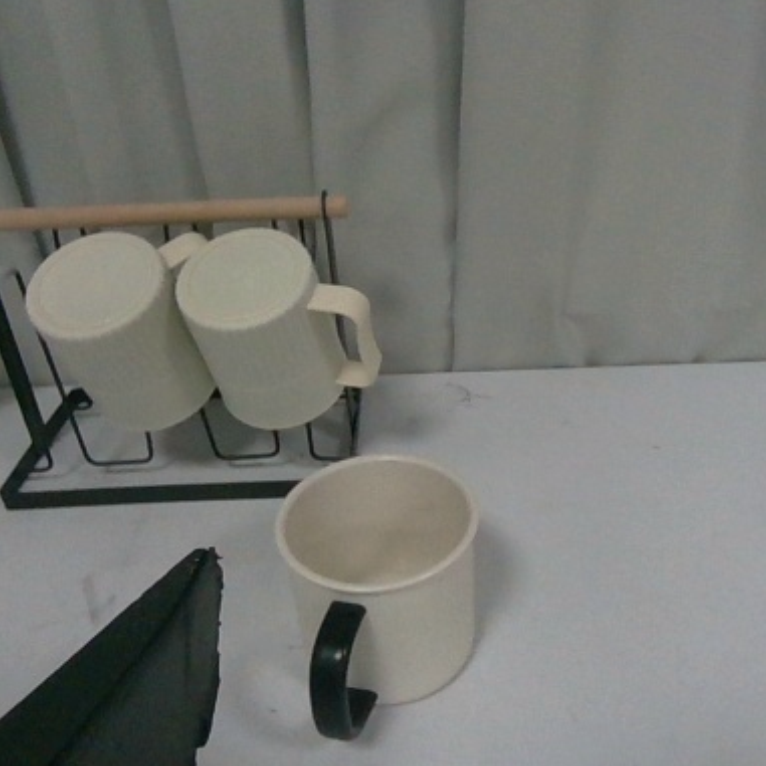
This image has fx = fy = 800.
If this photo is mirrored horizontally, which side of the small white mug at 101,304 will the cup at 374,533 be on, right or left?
Left

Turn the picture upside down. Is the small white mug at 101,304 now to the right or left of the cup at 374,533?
Right

